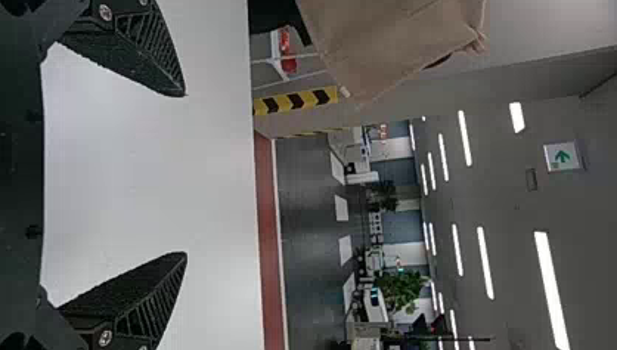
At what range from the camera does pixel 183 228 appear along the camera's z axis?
38.9 cm

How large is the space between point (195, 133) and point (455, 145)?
7.606 m

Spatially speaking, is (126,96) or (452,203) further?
(452,203)

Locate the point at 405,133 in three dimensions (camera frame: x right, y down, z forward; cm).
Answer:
(360.1, -154.2, 1189.6)

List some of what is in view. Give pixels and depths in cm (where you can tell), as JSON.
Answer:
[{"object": "yellow-and-black striped band", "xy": [295, 102]}, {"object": "leafy plant", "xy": [402, 290], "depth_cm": 887.7}]

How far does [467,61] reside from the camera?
2.059m

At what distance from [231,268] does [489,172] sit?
5.581 meters

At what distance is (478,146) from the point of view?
5524 mm

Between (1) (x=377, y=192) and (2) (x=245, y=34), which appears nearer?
(2) (x=245, y=34)

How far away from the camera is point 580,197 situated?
9.087 ft

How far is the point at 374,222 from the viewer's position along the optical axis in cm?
1191.5

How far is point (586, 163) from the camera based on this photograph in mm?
2634

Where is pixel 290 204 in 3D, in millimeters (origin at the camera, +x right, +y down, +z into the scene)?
(-208, 332, 3620)

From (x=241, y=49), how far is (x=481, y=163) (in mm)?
5739

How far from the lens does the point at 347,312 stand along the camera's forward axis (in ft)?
21.536

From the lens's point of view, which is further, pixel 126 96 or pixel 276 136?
pixel 276 136

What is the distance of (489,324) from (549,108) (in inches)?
186.38

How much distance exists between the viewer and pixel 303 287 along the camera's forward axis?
3751 millimetres
